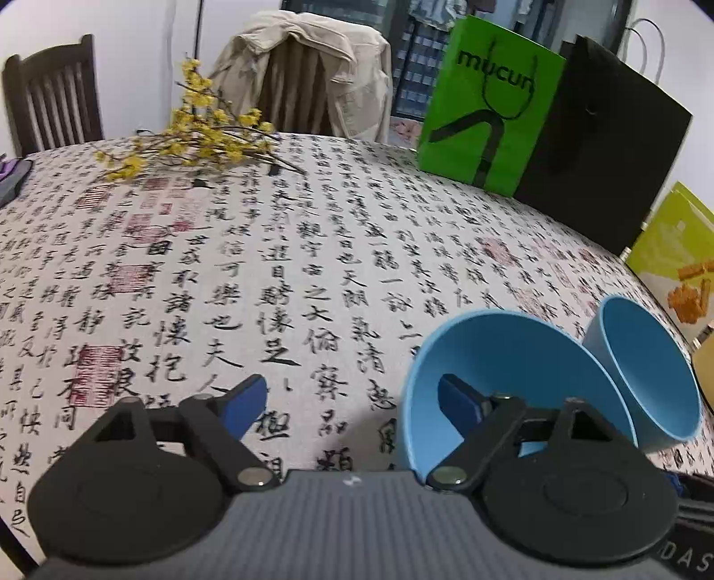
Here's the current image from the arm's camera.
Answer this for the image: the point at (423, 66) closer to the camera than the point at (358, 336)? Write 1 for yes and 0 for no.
0
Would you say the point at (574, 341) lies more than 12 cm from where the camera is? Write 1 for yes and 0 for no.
1
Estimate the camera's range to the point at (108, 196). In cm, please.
31.8
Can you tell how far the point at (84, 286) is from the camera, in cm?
22.0
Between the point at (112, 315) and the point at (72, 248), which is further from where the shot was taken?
point at (72, 248)
